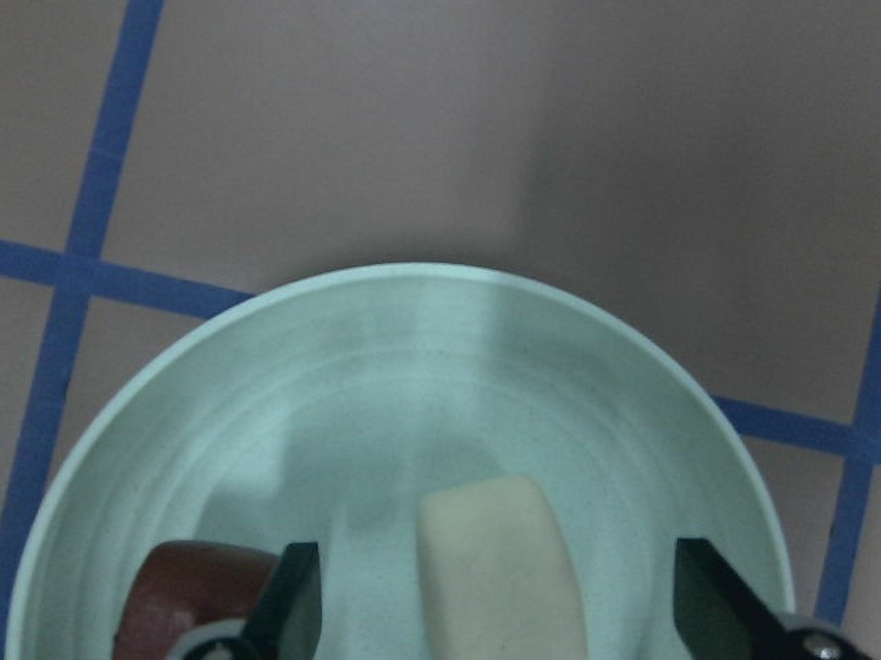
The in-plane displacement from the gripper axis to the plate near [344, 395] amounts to 4cm left and 4cm up.
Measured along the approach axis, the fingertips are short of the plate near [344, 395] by 2cm.
